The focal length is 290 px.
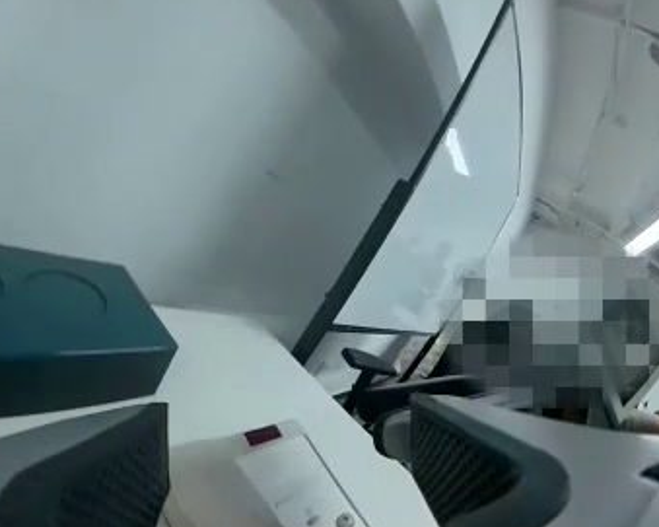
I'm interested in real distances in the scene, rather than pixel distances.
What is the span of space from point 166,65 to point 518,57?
88.1 cm

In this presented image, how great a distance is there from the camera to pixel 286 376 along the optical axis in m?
0.455

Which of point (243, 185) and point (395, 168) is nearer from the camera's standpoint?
point (243, 185)

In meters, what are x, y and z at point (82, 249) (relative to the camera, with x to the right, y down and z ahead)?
(-0.447, -0.026, 0.427)

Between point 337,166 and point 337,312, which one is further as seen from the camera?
point 337,166

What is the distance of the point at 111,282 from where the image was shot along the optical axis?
25.8cm

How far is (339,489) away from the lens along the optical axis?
20.3 cm

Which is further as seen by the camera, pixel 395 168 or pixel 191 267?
pixel 395 168

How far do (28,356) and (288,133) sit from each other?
0.636 metres

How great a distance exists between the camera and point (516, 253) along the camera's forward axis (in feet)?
13.334

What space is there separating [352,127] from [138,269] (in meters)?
0.648

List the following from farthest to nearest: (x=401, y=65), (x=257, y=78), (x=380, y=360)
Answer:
(x=380, y=360) → (x=401, y=65) → (x=257, y=78)

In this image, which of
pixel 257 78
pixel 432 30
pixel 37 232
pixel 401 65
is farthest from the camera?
pixel 401 65

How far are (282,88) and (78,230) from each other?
1.628 ft

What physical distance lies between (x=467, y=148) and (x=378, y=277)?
1.265 feet

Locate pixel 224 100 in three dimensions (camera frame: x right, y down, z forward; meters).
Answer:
(-0.194, -0.315, 0.497)

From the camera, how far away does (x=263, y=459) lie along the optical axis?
19.0 centimetres

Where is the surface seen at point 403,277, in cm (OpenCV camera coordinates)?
(18.8, 3.4, 74.5)

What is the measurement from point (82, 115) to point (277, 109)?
382mm

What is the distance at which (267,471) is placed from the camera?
183mm

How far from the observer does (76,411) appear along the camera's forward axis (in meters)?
0.176

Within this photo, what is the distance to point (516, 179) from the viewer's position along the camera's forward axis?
1226 millimetres

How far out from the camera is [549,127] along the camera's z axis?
2.309 m
